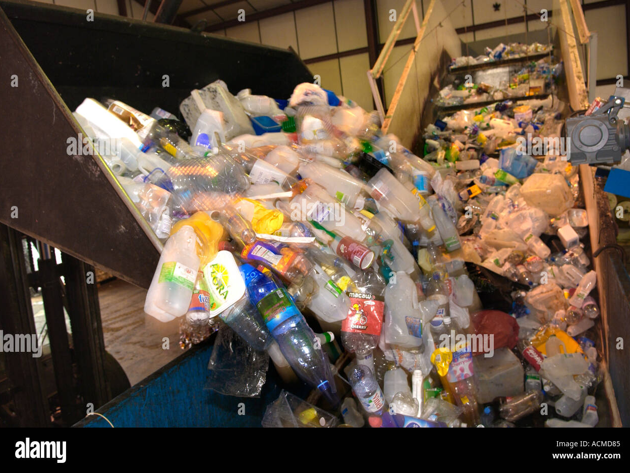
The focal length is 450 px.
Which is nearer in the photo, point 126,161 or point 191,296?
point 191,296

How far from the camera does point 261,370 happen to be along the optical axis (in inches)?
74.0

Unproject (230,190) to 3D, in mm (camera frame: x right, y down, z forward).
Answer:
(-449, -243, 2407)

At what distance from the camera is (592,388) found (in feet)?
8.20

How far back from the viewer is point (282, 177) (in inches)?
96.9

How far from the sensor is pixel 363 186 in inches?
106

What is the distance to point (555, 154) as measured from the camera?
3.87 metres

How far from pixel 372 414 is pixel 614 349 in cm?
126

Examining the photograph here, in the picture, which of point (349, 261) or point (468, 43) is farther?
point (468, 43)

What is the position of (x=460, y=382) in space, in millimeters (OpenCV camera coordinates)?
(722, 724, 2251)

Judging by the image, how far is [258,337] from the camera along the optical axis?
1.82 metres

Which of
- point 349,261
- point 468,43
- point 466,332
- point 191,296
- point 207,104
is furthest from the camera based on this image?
point 468,43

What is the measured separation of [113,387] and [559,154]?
13.1 ft

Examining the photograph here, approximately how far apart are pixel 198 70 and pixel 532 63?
4177mm

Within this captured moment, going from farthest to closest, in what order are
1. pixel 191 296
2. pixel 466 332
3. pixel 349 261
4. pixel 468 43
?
pixel 468 43 > pixel 466 332 > pixel 349 261 > pixel 191 296

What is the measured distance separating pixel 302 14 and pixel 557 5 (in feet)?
23.2

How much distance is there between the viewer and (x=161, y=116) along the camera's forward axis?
9.83ft

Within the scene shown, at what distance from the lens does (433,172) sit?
3.28 meters

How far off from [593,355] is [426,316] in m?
1.19

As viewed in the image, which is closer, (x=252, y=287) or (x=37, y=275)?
(x=252, y=287)

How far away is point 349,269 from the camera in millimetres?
2161

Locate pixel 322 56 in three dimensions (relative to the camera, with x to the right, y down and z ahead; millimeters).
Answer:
(172, -4375, 11030)

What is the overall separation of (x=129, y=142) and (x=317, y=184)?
110 centimetres
